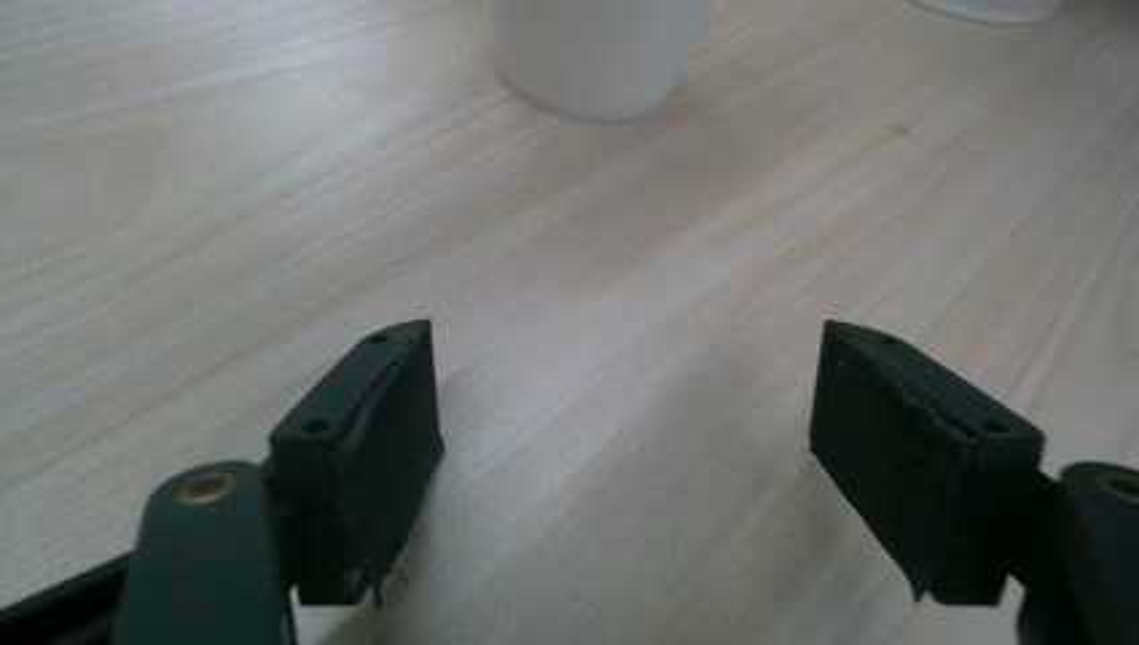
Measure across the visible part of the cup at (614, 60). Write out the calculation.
Actual span ≈ 5.2 cm
Edge pixels: (495, 60), (683, 60)
Apparent span = 683 - 495 = 188 px
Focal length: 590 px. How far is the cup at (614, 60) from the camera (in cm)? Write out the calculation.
Depth = focal length · actual span / apparent span = 590 · 5.2 / 188 = 16.3 cm
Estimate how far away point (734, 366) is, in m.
0.128
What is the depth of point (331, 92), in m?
0.158
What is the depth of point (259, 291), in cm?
12.4
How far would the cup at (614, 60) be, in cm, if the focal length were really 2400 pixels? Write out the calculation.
Depth = focal length · actual span / apparent span = 2400 · 5.2 / 188 = 66.4 cm
